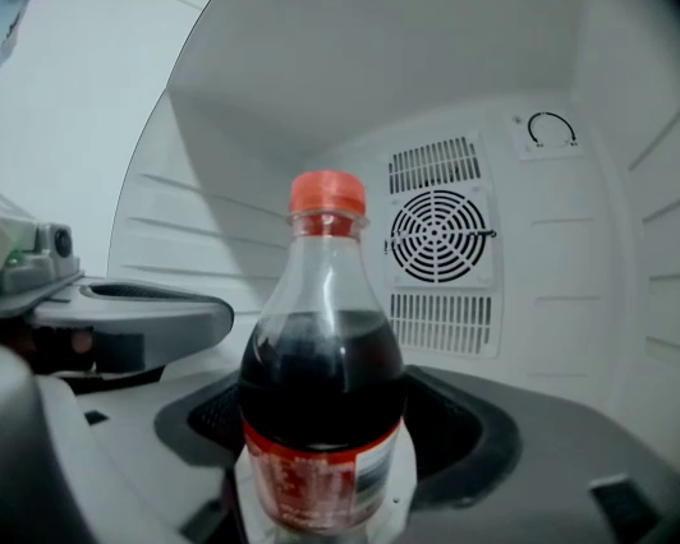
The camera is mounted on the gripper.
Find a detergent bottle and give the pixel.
The camera can't see the detergent bottle from here.

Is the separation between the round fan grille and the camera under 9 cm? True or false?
False

